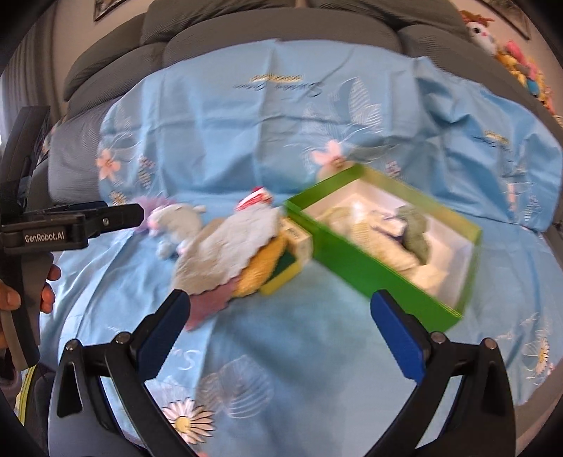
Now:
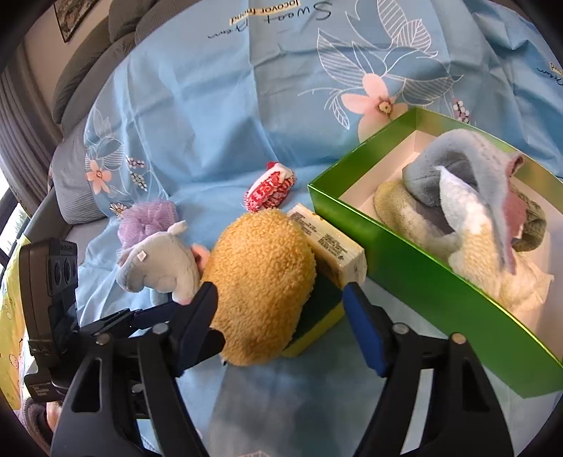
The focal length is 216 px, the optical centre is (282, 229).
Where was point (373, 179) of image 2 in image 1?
[322, 205]
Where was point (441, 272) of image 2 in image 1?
[346, 244]
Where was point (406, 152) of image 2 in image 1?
[349, 191]
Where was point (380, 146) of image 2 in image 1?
[331, 186]
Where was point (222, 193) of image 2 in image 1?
[216, 202]
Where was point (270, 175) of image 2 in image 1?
[257, 195]
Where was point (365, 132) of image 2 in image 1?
[321, 176]
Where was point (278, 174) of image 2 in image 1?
[262, 195]
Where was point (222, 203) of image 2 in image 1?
[216, 209]
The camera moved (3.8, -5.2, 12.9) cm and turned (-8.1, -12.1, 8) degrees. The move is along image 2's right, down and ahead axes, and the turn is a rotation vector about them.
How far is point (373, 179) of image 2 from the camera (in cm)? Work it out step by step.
Same point in image 1: (322, 205)
Lens distortion: too large to triangulate
Depth ≈ 20.7 cm
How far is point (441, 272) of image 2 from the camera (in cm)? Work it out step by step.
Same point in image 1: (346, 244)
Lens distortion: too large to triangulate
Depth ≈ 8.9 cm
